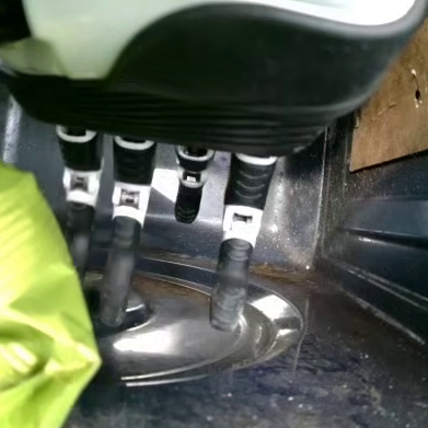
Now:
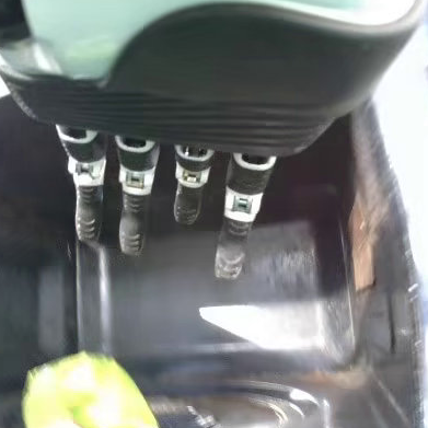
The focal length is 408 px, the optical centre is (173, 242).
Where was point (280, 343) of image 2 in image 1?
[223, 222]
